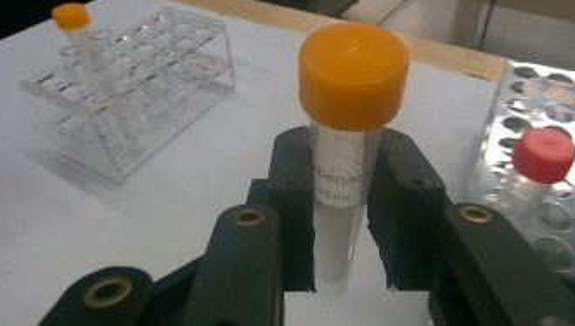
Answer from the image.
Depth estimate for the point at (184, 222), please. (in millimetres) I'd estimate 284 millimetres.
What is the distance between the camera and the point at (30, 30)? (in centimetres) That's 53.0 centimetres.
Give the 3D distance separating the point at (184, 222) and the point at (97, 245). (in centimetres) 6.0 centimetres
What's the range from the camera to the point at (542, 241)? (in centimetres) Approximately 17.0 centimetres.
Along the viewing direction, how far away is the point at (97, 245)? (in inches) Depth: 10.8 inches.
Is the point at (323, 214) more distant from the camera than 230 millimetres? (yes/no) no
